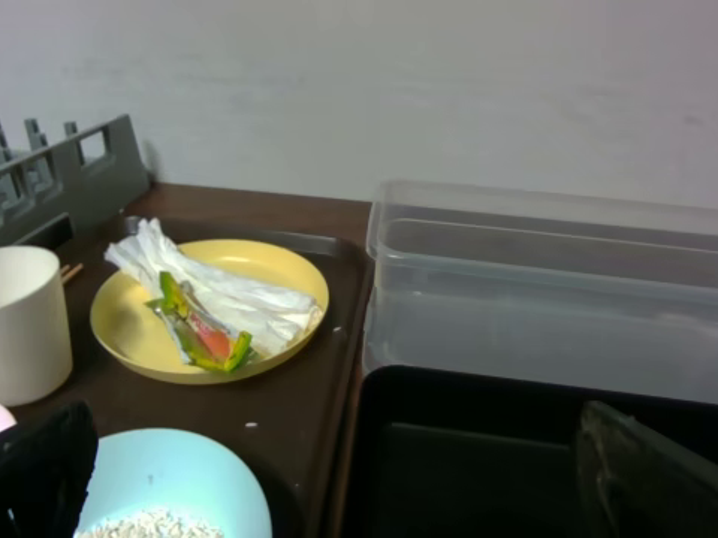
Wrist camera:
Question: If the image gets a direction arrow showing which way the gripper must move to reach the white cup, does it point right or left?
1. right
2. left
Answer: 2. left

Question: Would the white cup be on the right or left hand side of a person facing the camera head-on?
1. left
2. right
Answer: 2. right

Question: Rotating the image by a half turn, which half holds the yellow plate @ column 130, row 334, left or right?
1. right
2. left
Answer: 1. right

